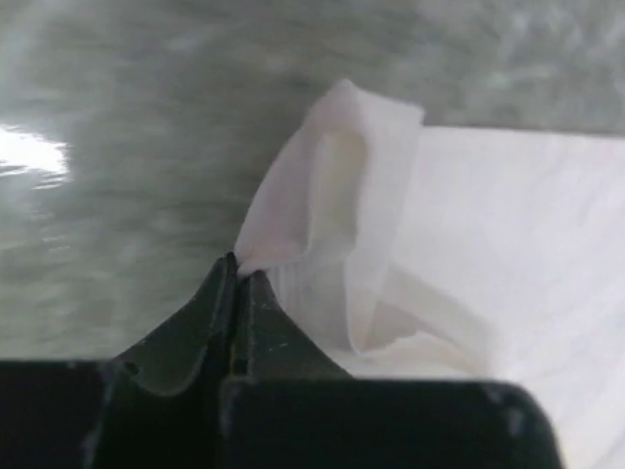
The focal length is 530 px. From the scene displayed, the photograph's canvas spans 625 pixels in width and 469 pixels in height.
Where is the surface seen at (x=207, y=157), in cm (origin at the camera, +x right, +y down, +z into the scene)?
(-3.6, -2.7, 18.0)

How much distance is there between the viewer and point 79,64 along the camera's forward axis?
156 millimetres

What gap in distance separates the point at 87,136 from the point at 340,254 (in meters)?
0.101

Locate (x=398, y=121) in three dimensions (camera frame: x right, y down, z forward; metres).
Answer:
(0.031, -0.041, 0.194)

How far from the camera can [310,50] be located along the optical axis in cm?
17.5

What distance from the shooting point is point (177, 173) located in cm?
18.0

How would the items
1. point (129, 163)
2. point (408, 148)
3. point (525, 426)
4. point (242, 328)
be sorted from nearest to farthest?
point (525, 426), point (242, 328), point (129, 163), point (408, 148)

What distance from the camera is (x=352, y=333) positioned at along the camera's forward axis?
223 mm

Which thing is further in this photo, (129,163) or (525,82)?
(525,82)

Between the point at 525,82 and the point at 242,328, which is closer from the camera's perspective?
the point at 242,328

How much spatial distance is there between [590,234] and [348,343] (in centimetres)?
11.6

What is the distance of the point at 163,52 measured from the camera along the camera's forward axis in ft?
0.530

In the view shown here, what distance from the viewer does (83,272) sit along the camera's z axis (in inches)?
7.31

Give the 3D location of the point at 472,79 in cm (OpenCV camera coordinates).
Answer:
(5.7, -5.6, 19.5)

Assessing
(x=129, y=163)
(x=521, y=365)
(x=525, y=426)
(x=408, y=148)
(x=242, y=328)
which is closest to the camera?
(x=525, y=426)

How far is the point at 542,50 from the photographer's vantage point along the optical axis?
19.9 cm

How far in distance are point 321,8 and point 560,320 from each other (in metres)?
0.181

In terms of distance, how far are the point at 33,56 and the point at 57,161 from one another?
34 mm

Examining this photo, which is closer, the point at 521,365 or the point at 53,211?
the point at 53,211

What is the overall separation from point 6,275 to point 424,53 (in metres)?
0.166

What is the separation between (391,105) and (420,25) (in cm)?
2.8

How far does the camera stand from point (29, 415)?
3.1 centimetres

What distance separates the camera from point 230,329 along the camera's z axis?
0.317 feet
